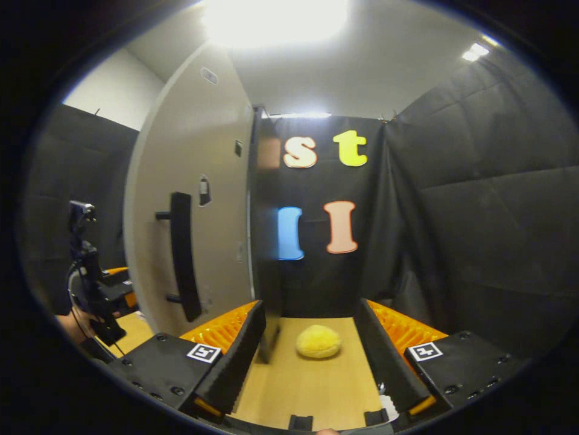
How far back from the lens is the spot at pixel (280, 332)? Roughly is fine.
62 centimeters.

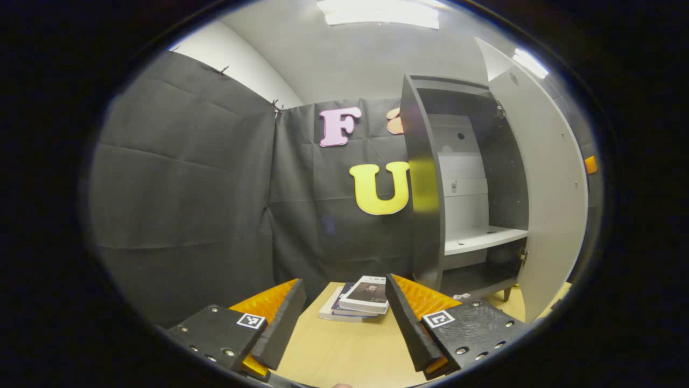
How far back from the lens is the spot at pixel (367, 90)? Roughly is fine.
227 centimeters.

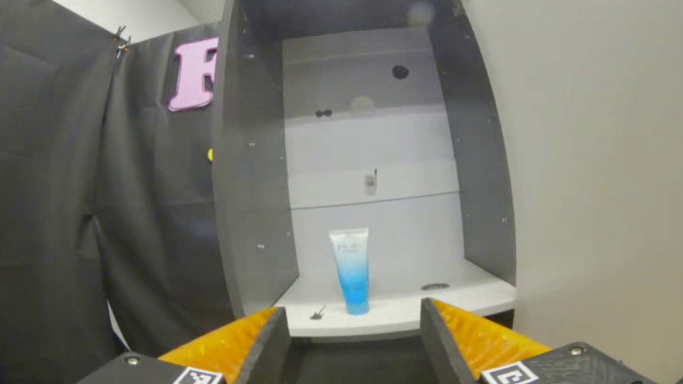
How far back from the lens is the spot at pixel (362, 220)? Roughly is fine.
64 centimeters.

